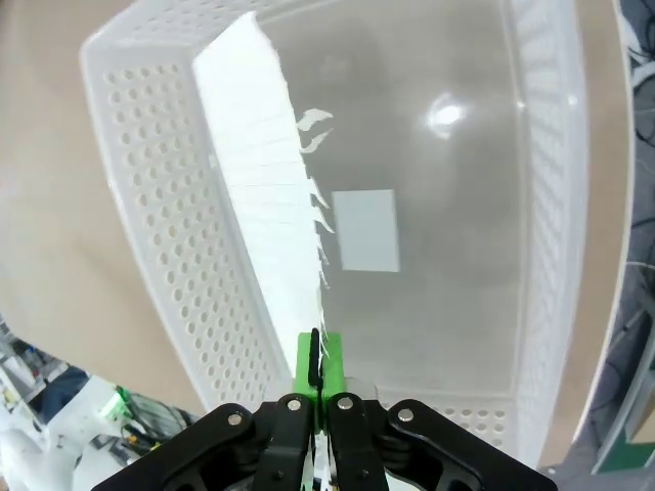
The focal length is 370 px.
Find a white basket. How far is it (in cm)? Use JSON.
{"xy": [174, 204], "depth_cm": 20.7}
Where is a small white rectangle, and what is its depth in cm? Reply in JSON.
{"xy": [364, 214], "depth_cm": 20.7}
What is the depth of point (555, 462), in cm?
24.1
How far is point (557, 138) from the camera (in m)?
0.11
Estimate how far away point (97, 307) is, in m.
0.40
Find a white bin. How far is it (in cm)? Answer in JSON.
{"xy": [453, 97], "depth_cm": 15.9}
